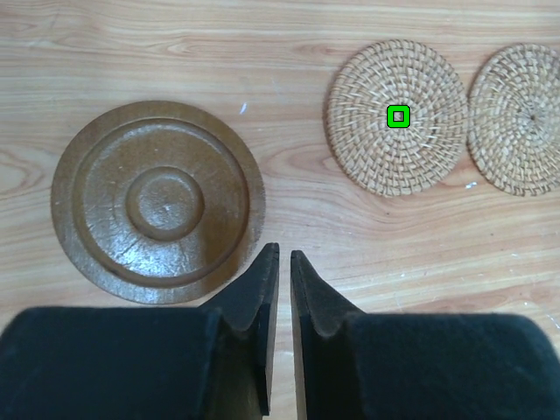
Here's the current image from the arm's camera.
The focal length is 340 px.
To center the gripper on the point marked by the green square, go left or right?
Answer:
Right.
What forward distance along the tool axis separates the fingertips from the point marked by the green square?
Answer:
About 109 mm.
